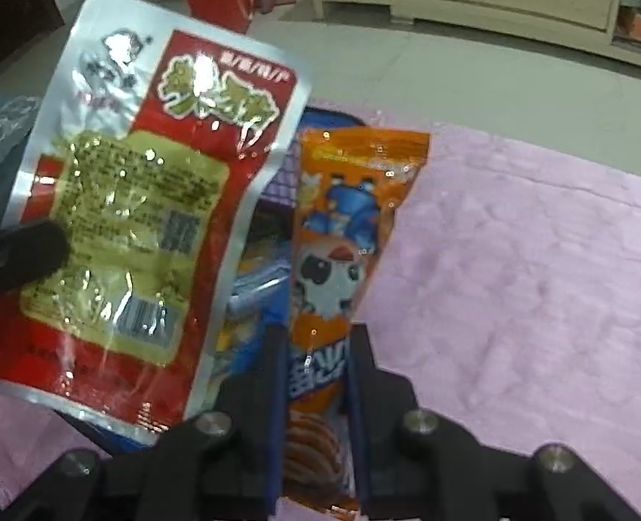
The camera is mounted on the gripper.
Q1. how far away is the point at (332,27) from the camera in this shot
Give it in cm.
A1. I'd estimate 155.4 centimetres.

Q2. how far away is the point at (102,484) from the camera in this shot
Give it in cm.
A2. I'd estimate 6.7 centimetres.

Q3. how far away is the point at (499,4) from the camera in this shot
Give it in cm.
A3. I'd estimate 125.2 centimetres.

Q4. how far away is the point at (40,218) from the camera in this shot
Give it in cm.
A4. I'd estimate 12.6 centimetres.

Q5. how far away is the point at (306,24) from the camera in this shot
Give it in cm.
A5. I'd estimate 159.2 centimetres.

